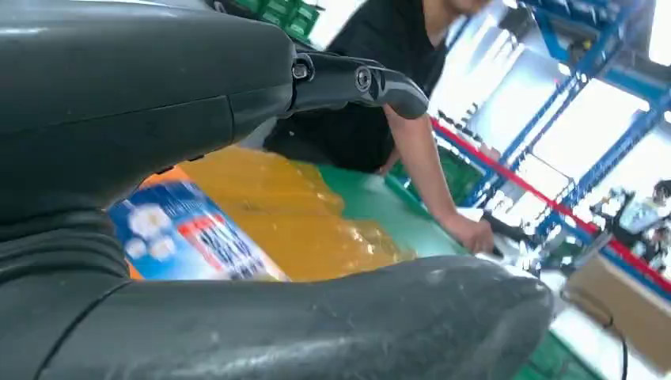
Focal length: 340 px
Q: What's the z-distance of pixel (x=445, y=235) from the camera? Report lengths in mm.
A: 753 millimeters.
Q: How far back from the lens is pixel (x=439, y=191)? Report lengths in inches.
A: 31.0 inches.
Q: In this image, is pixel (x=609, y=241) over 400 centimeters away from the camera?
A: No.
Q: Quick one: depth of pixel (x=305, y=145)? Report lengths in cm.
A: 95.3 centimeters.
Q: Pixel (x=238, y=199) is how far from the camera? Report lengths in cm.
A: 40.1 centimeters.
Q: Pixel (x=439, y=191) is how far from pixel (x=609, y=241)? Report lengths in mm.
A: 1584 millimeters.
